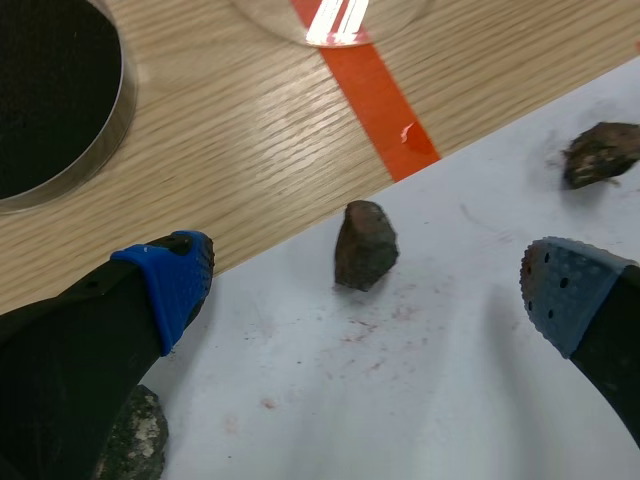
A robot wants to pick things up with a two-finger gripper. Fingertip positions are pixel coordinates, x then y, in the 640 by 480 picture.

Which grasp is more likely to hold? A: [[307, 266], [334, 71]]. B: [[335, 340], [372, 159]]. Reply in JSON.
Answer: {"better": "B", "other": "slips"}

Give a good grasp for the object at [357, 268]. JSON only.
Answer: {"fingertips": [[300, 245], [423, 251]]}

